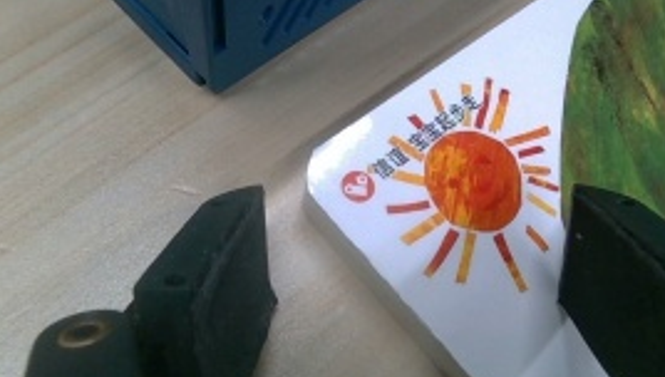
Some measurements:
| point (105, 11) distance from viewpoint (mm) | 133 |
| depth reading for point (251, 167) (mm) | 122 |
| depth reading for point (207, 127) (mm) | 124 |
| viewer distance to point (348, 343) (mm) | 109 |
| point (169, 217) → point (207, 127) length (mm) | 23 |
